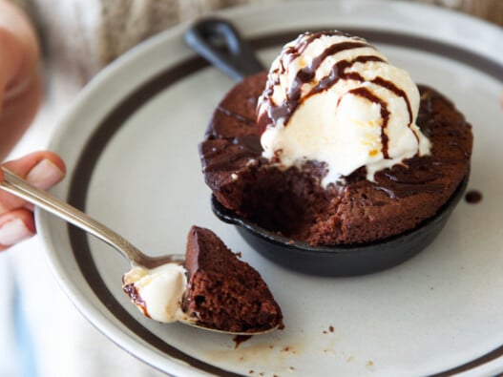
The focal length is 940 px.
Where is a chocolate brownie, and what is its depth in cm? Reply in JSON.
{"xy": [333, 201], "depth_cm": 33.1}
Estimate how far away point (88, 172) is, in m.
0.379
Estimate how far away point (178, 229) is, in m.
0.364
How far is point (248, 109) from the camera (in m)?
0.365
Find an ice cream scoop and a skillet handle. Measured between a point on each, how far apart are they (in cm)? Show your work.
Ice cream scoop: at (339, 107), depth ≈ 32.3 cm
Skillet handle: at (223, 48), depth ≈ 43.3 cm
Gap in the image plane ≈ 5.9 cm
Depth gap = 43.3 - 32.3 = 11.0 cm
Straight-line distance = √(gap in the image plane² + depth gap²) = √(5.9² + 11.0²) = 12.5 cm
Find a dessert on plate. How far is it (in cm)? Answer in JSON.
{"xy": [335, 145], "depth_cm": 33.0}
